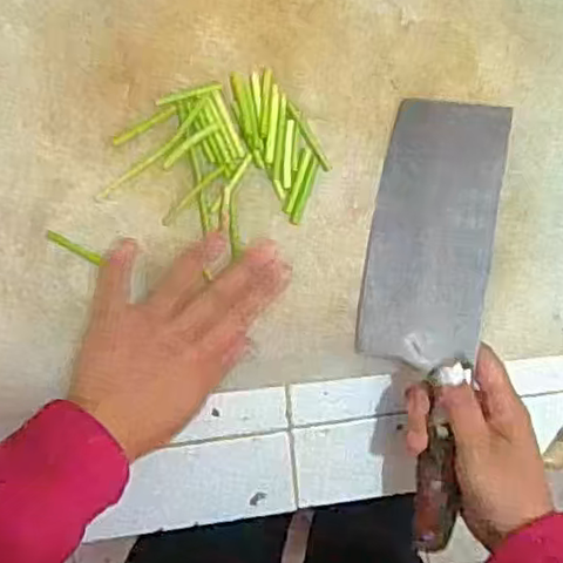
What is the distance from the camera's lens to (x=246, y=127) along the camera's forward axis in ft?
1.708

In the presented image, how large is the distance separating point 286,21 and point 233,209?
0.138 m

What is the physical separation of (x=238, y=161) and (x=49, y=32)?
153mm

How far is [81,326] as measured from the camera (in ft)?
1.736

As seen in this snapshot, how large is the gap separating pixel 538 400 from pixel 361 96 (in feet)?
0.896

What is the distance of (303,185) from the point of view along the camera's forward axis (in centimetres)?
53.3

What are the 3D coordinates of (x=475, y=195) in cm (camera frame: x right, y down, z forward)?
(13.3, -5.9, 51.2)

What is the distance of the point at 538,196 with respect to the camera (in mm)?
552

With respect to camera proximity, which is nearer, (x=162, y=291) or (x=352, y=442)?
(x=162, y=291)

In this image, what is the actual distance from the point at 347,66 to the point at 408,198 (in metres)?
0.104

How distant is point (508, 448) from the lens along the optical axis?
47.4cm

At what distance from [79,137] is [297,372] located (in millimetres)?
224

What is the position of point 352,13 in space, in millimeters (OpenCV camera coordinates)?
(51, -192, 536)

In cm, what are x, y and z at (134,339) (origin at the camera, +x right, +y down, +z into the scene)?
(-9.5, 3.7, 50.2)

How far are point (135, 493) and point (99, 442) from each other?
8.6cm

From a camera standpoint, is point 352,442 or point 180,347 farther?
point 352,442

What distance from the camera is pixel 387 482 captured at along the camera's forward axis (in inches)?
22.28

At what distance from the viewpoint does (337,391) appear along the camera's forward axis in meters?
0.562

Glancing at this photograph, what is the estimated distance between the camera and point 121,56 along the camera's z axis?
0.520 meters

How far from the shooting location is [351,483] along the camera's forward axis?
56.5 centimetres
